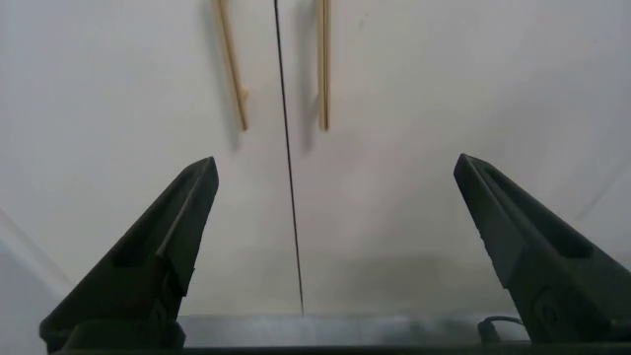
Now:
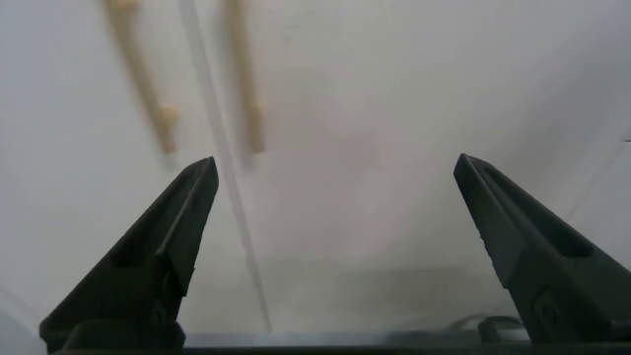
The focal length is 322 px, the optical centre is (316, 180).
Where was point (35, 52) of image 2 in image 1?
[198, 24]
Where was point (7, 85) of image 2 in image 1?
[161, 56]
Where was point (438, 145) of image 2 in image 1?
[535, 118]
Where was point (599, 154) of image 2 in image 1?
out of view
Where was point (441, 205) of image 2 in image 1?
[522, 178]
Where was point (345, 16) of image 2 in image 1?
out of view
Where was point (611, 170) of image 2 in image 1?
out of view
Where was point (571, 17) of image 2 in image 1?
out of view
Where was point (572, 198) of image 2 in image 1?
out of view
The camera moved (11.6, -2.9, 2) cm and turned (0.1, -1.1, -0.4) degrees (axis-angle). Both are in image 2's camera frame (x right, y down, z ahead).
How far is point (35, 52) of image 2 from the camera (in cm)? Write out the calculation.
In image 1: (198, 24)
Lens distortion: small
Without the rotation = (198, 24) rotated by (-0.1, 1.1, 0.4) degrees = (206, 25)
Parallax in x = 206 − 35 = 171 px
Pixels from centre = 206 − 316 = -110 px
Depth = (focal length × move right − pixels from centre × move ahead) / parallax = (322 × 11.6 − (-110) × 2) / 171 = (3735.2 − (-220)) / 171 = 3955.2 / 171 = 23.1 cm
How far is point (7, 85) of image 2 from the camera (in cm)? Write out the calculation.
In image 1: (161, 56)
Lens distortion: too large to triangulate
Depth by eye ≈ 24.2 cm
